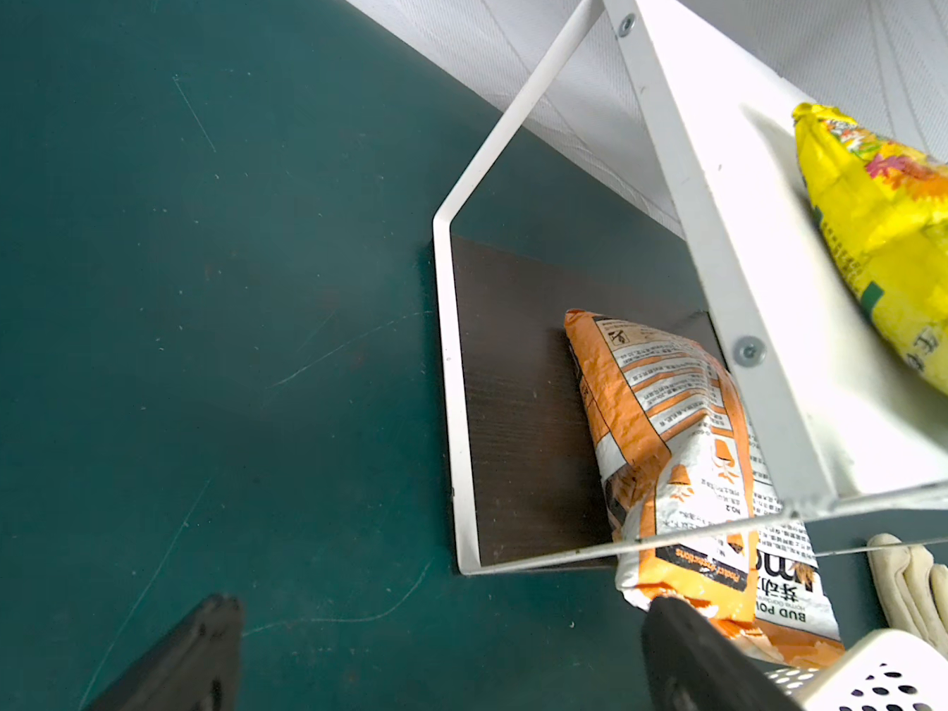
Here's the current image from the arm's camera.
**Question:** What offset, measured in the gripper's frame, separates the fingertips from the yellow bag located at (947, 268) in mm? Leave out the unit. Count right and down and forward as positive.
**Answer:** [+136, -50, +62]

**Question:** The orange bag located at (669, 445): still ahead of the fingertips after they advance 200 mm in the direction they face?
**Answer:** nope

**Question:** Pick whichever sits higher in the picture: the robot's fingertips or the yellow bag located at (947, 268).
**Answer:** the yellow bag located at (947, 268)

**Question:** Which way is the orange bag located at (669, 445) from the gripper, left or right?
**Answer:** right

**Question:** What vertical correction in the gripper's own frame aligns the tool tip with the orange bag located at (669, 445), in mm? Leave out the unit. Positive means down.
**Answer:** +64

